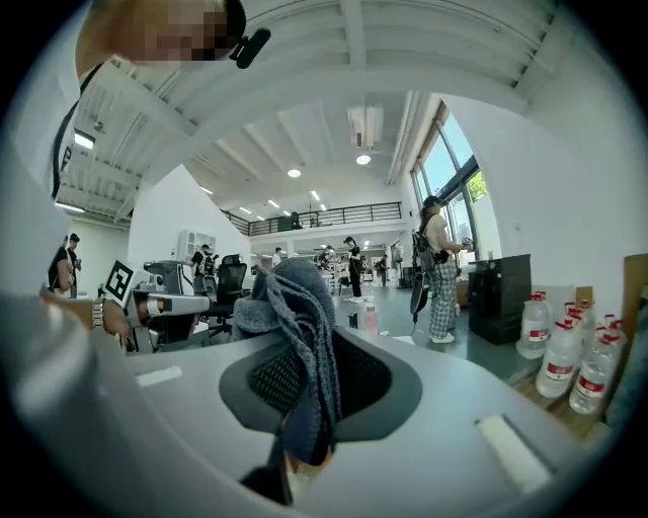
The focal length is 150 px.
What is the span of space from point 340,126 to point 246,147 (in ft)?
13.577

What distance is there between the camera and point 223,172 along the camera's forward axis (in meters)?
6.406

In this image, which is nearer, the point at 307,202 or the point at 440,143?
the point at 440,143

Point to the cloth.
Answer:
(300, 334)

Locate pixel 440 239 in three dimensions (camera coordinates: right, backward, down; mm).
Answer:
(1176, -1330, -140)

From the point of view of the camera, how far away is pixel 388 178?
622.7 cm

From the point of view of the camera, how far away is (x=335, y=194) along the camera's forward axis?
680.2 centimetres

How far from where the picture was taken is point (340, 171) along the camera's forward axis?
267.10 inches

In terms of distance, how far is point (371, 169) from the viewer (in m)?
6.567

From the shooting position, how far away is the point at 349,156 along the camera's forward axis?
6226mm

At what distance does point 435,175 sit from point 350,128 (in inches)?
121.45

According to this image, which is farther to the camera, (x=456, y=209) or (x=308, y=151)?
(x=308, y=151)

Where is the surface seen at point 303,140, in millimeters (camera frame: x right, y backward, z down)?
(-898, -5410, -4656)

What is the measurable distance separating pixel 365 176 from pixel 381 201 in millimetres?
1454

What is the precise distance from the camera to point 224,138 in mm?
4674

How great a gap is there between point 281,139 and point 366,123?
3533mm

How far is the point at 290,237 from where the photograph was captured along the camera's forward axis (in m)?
6.570

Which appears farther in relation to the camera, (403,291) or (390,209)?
(390,209)
